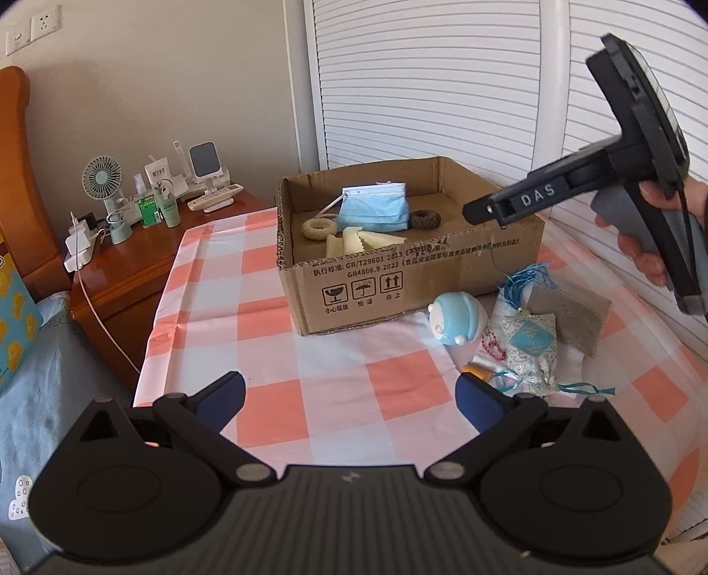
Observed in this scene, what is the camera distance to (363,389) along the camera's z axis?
9.95 inches

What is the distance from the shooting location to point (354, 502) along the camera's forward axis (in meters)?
0.049

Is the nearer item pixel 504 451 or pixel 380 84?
pixel 504 451

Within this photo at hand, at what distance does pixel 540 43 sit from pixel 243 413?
2.029ft

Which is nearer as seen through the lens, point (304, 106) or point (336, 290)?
point (336, 290)

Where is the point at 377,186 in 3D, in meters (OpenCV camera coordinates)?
(0.034, -0.134, 0.386)

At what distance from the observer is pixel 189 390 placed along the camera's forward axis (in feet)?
0.840

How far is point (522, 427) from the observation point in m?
0.071

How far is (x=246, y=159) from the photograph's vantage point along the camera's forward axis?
94.8 centimetres

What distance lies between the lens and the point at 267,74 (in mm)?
831

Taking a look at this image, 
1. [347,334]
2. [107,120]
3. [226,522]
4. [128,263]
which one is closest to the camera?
[226,522]

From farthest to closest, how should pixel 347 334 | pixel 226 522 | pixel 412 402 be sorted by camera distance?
pixel 347 334
pixel 412 402
pixel 226 522

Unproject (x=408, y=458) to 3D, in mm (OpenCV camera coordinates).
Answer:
(40, 110, 204)

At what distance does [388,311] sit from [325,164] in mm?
898

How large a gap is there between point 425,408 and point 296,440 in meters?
0.098

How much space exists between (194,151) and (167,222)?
0.174m

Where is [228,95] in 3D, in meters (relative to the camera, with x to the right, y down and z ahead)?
(-0.362, -0.597, 0.800)

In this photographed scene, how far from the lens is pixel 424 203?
47.2 centimetres

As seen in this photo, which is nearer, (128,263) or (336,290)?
(336,290)

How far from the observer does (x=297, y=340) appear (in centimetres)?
29.9

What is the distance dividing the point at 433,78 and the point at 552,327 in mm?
589

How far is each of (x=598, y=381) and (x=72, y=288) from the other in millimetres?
846

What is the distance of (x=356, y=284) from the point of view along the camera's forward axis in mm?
271
